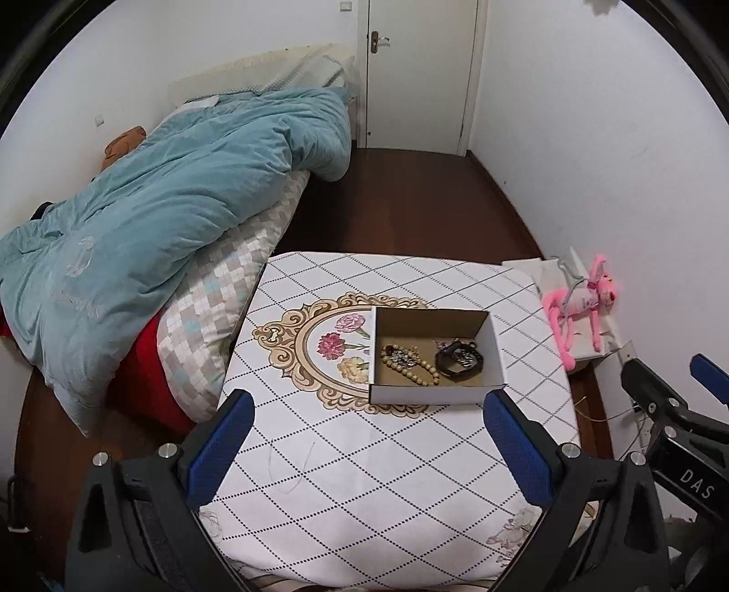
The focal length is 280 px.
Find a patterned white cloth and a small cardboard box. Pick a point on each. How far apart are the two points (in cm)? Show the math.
Patterned white cloth: at (332, 494), depth ≈ 29.9 cm
Small cardboard box: at (408, 327), depth ≈ 43.0 cm
Difference in the image plane ≈ 23.4 cm
Depth difference = 43.0 - 29.9 = 13.1 cm
Total distance = √(difference in the image plane² + depth difference²) = √(23.4² + 13.1²) = 26.8 cm
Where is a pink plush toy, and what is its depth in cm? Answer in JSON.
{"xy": [601, 293], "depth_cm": 68.7}
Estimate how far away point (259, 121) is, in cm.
60.7
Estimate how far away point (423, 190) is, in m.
1.647
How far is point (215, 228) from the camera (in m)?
0.469
